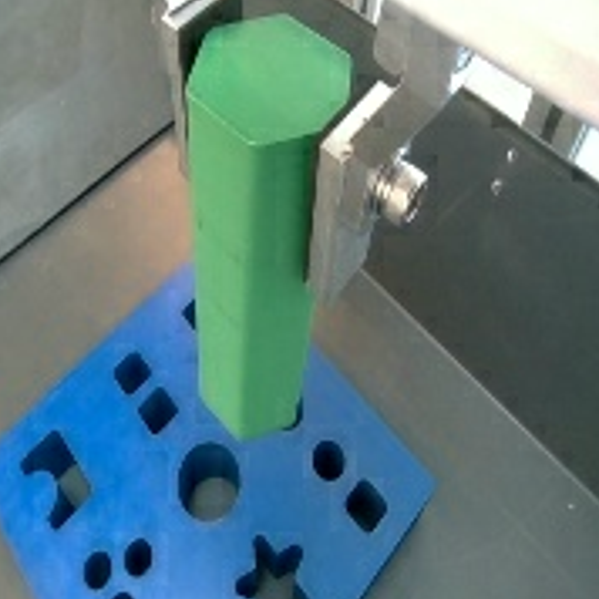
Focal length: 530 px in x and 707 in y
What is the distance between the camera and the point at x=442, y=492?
40.6 cm

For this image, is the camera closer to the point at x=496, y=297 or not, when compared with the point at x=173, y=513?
no

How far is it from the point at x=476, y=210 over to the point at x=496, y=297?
5.4 cm

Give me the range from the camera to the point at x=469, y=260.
40.3 cm

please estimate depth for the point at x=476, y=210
37.8 cm

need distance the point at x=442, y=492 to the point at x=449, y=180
17.4 cm

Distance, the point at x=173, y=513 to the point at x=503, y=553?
23.6 cm

